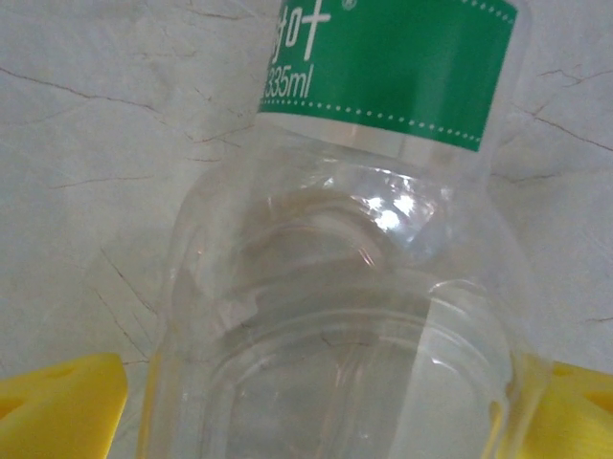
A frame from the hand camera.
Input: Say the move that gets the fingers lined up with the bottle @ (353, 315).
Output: right 14 mm, up 6 mm
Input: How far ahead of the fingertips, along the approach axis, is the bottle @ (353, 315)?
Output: 15 mm
